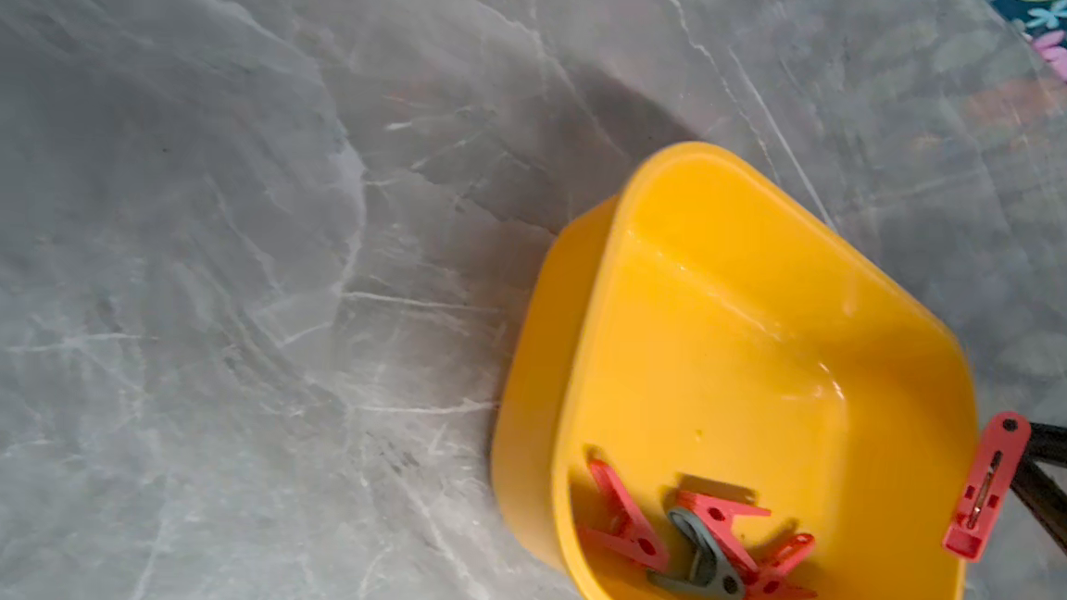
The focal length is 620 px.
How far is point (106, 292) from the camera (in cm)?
18.8
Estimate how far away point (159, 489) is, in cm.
19.2
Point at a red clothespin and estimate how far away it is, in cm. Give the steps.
Pixel: (1007, 431)
Edge pixels: (957, 555), (1015, 413)
Span in pixels = √((1015 - 957)² + (555 - 413)²) = 153 px
True span ≈ 5.3 cm
Distance = focal length × true span / span in pixels = 620 × 5.3 / 153 = 21.5 cm
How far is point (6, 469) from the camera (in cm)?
17.4
